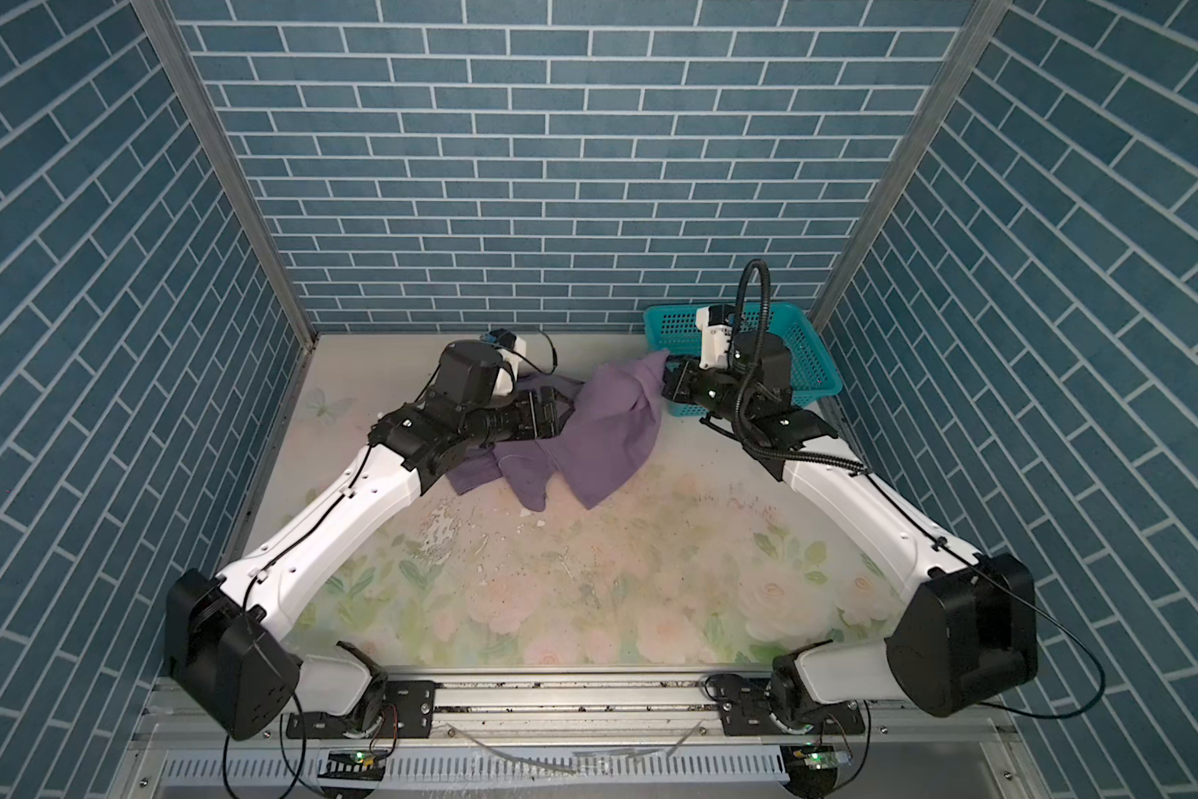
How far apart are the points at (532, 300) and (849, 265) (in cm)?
66.8
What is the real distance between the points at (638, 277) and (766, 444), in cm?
62.7
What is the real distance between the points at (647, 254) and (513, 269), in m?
0.283
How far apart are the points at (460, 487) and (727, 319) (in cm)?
54.1
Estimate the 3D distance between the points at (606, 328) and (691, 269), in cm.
23.8
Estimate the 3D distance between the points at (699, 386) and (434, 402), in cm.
36.5
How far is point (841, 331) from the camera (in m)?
1.153
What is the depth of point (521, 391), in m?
0.666
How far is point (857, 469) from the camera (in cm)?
52.9
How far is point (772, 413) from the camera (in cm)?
64.3
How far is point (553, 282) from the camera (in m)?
1.173
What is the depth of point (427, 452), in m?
0.521
